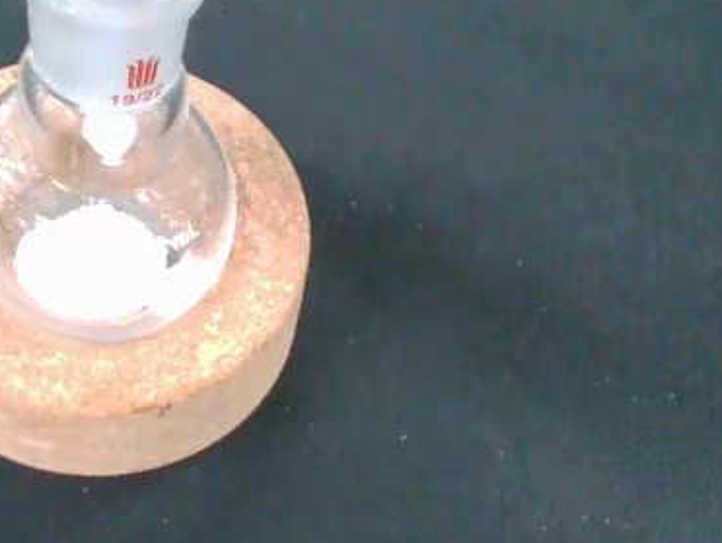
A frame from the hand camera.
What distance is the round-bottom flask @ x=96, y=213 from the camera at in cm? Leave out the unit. 20.3
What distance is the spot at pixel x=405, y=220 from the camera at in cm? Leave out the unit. 26.8
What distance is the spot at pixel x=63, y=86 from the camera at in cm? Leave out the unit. 18.1
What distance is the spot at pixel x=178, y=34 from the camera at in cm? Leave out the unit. 18.0
